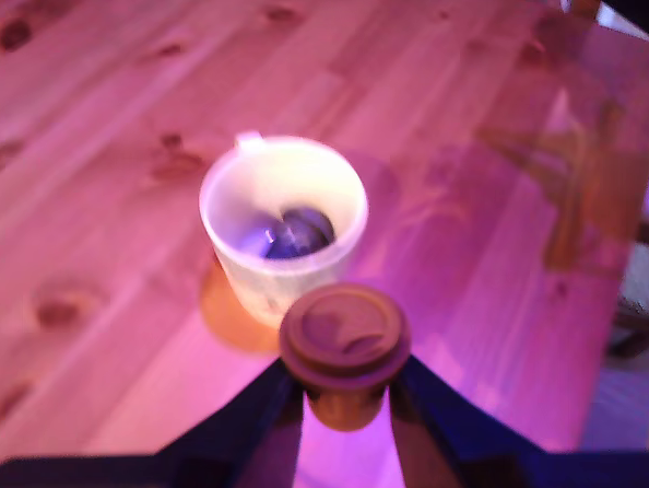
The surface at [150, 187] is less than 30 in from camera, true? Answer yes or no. Yes.
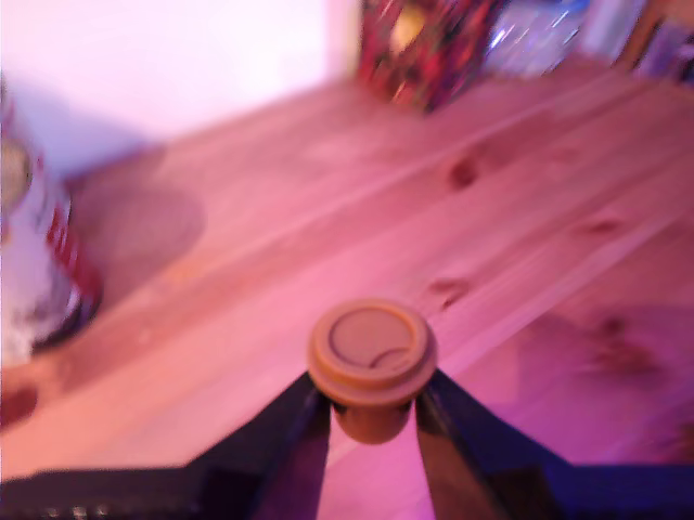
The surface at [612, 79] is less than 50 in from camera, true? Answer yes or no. Yes.
